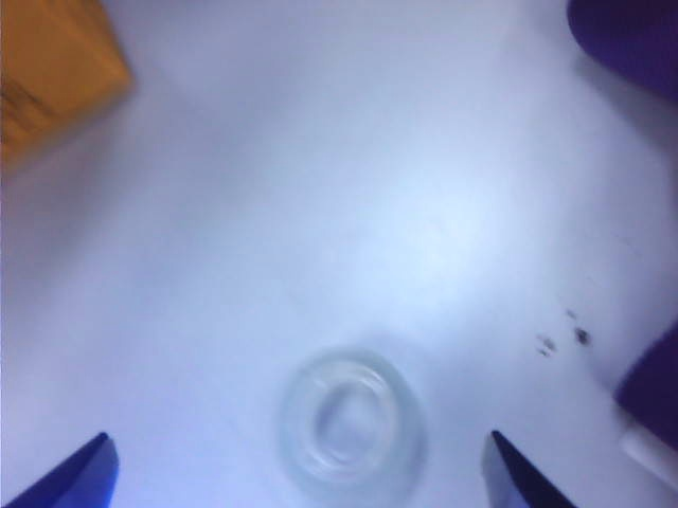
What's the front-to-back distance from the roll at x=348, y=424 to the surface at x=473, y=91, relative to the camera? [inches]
1.5 inches

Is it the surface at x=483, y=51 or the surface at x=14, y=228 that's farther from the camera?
the surface at x=14, y=228

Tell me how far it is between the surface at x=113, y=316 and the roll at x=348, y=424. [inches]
4.6 inches

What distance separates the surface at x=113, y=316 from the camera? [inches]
8.5 inches

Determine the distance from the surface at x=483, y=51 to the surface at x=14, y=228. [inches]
9.9 inches

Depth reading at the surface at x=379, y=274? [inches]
7.5 inches

